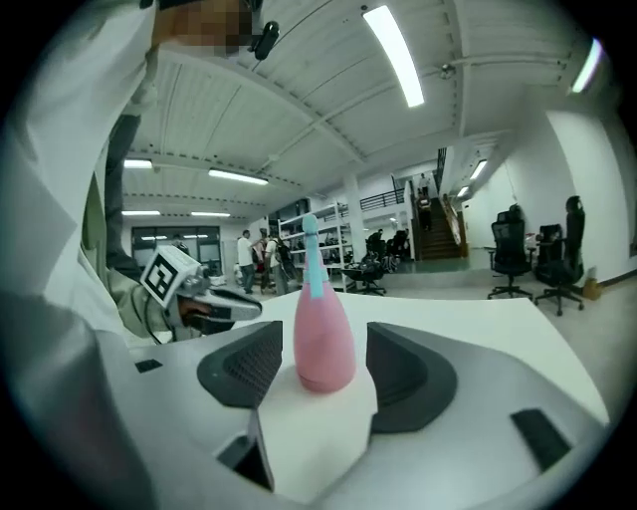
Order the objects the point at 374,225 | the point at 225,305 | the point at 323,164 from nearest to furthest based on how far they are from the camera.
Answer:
the point at 225,305
the point at 323,164
the point at 374,225

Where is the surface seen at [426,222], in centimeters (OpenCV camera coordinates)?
(315.3, -85.6, 397.4)

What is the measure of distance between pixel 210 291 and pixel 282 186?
142.86 inches

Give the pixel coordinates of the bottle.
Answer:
(323,339)

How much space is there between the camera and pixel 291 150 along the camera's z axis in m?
2.356

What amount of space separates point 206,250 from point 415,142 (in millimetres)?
6454

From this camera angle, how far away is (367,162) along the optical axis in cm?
277.4

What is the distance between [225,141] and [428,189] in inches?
228.13

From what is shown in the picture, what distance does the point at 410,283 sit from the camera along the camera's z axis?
2.578 m

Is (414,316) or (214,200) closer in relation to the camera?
(414,316)

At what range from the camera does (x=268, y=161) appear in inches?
97.25

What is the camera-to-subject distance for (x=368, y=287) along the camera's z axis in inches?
97.26

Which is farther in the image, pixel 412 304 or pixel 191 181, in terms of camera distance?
pixel 191 181

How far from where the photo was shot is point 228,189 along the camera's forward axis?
3.230 meters

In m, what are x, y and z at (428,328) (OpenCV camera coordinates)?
(0.226, 0.164, 0.260)

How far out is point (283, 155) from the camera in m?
2.461

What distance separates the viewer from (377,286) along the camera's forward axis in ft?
8.737

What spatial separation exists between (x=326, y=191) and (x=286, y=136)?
2.968 meters
